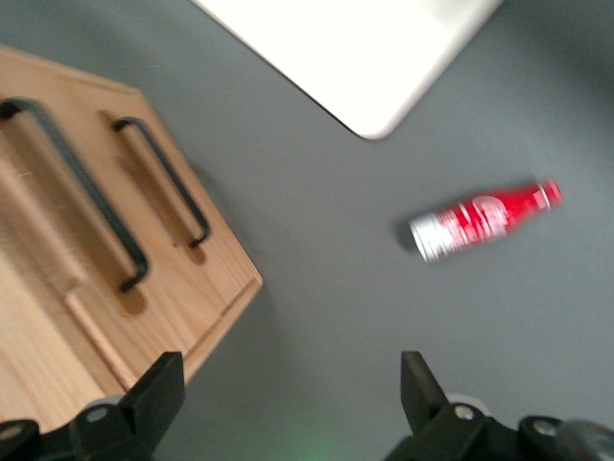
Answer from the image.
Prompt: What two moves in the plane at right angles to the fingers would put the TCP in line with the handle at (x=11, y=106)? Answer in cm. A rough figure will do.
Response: 22 left and 13 up

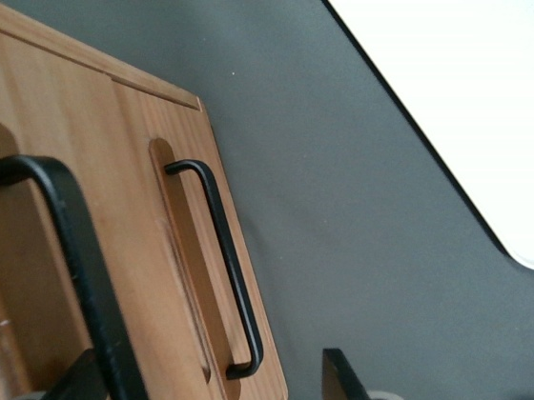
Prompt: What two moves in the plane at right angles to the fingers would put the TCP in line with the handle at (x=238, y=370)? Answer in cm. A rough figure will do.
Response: 1 right and 7 down

